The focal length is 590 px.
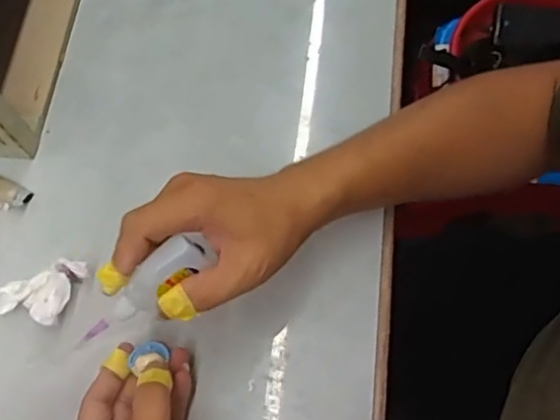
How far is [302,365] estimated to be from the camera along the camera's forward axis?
0.456 metres

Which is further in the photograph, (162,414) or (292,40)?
(292,40)

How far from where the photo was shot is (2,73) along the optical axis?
1.800ft

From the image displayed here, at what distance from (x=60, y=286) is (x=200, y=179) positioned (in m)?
0.171

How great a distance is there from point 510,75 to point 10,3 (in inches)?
18.09

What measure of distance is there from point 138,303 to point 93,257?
15.3 centimetres

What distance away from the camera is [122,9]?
1.892ft

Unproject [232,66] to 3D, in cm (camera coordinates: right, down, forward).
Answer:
(-4.5, -13.3, 54.9)

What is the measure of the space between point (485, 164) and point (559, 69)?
93 millimetres

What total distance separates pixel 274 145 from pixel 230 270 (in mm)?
196

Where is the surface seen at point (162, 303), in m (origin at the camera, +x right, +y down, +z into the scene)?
(-0.072, 0.057, 0.361)

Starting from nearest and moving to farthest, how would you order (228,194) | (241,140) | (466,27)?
(228,194) < (241,140) < (466,27)

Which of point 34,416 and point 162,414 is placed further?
point 34,416

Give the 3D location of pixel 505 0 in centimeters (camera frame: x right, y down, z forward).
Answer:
(31.1, -29.0, 83.9)

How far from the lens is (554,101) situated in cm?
44.3

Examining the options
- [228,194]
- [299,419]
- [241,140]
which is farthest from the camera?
[241,140]

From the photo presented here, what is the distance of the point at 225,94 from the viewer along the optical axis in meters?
0.539

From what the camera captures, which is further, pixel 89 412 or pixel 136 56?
pixel 136 56

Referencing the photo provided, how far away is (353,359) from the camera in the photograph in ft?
1.504

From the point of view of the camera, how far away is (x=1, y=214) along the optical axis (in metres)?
0.502

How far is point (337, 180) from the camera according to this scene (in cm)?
40.7

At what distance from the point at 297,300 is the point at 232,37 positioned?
26.0cm

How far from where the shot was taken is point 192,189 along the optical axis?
0.363 meters
